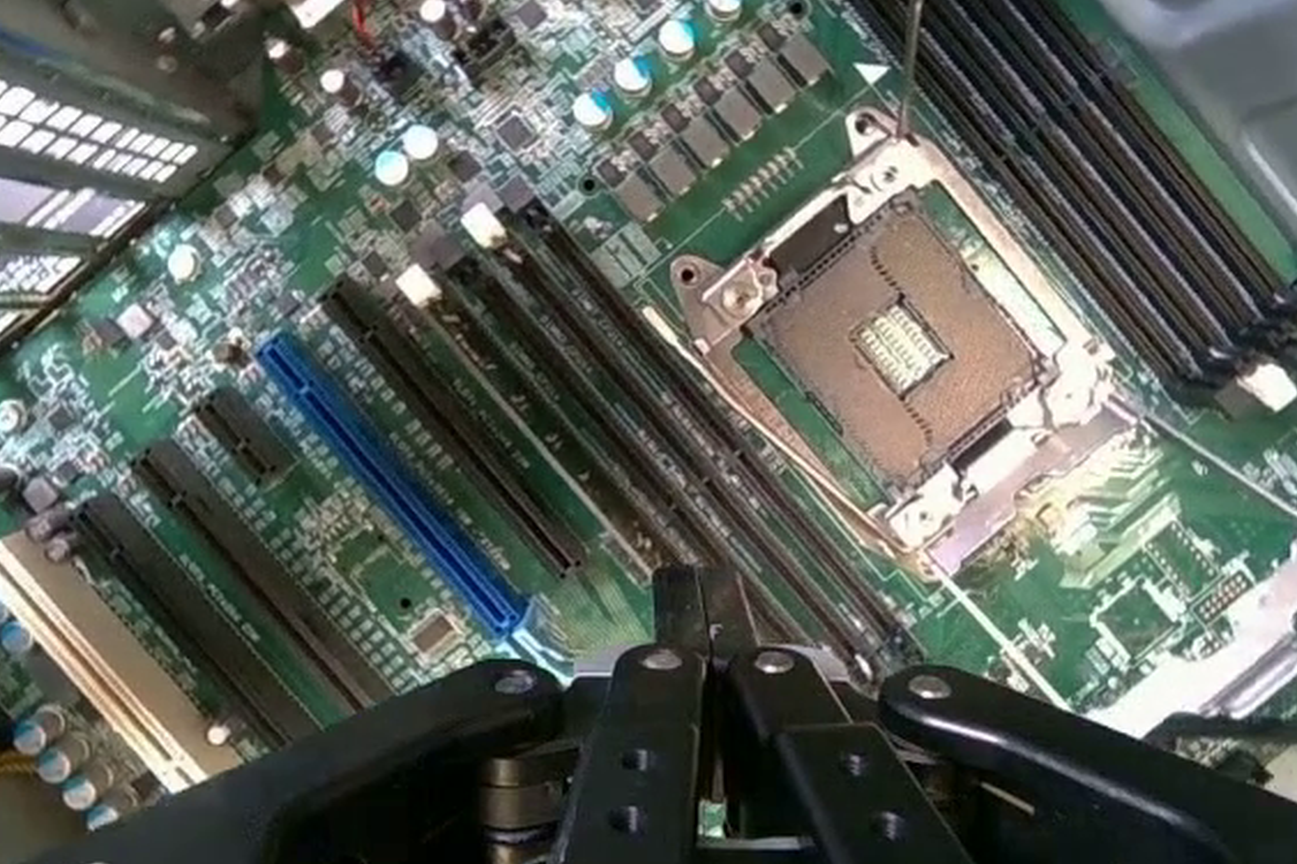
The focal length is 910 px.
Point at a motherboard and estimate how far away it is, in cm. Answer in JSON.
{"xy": [745, 217], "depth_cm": 22.2}
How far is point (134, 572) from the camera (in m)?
0.22
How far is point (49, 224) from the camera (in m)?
0.19
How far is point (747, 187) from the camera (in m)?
0.22
